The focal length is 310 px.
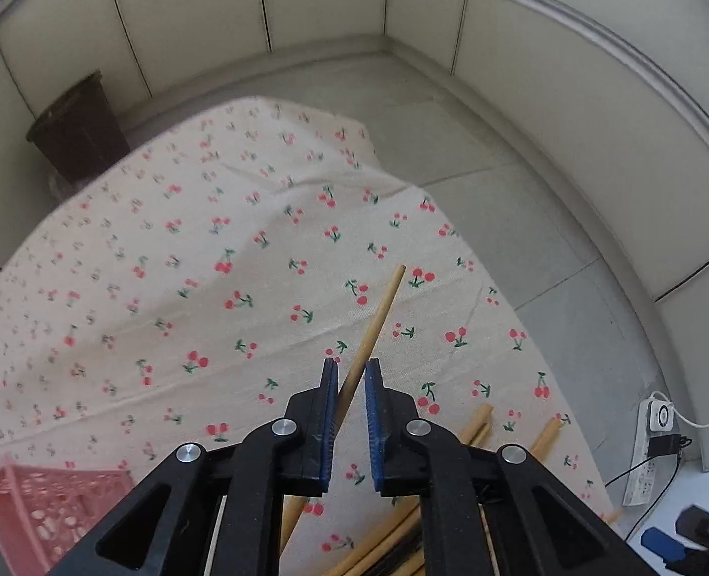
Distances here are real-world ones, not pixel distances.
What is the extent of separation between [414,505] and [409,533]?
0.017m

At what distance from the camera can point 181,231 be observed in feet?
0.656

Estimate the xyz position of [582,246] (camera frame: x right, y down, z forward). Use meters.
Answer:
(0.492, -0.091, 0.526)

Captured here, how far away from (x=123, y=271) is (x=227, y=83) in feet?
3.021

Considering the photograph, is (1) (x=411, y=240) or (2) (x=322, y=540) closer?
(2) (x=322, y=540)

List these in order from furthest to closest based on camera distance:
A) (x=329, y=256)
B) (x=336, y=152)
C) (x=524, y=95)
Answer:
1. (x=524, y=95)
2. (x=336, y=152)
3. (x=329, y=256)

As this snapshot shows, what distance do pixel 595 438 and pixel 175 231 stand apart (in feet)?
2.116

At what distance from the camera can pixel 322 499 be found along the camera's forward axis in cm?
13.4

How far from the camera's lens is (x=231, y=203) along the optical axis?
0.210 m

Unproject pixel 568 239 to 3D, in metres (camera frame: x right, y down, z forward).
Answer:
(0.453, -0.105, 0.533)

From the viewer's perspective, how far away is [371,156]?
307mm

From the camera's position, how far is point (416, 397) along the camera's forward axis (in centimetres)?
16.0

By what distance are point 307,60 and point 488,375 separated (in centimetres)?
109.0

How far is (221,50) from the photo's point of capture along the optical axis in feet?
2.171

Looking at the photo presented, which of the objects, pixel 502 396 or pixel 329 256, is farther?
pixel 329 256

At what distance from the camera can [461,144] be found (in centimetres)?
65.0

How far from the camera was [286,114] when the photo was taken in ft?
0.874

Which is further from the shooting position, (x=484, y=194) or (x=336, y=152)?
(x=484, y=194)

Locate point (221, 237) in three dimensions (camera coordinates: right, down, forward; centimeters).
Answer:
(-9.1, -3.5, 19.6)

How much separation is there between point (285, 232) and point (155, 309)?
10.4 cm

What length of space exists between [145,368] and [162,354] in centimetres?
1.7

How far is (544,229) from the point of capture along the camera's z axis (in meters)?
0.542

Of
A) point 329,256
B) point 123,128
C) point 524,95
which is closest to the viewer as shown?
point 329,256
